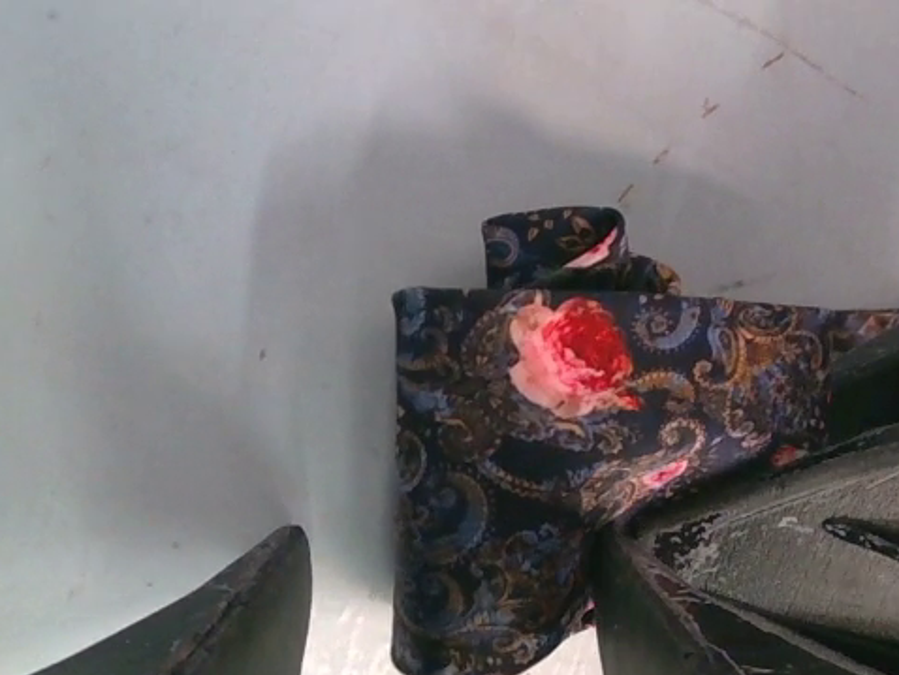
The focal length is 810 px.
Does aligning the hand with the fabric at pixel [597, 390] involve moving right? (yes/no) Yes.
What's the approach-axis offset to the fabric from the fingertips? Approximately 0.006 meters.
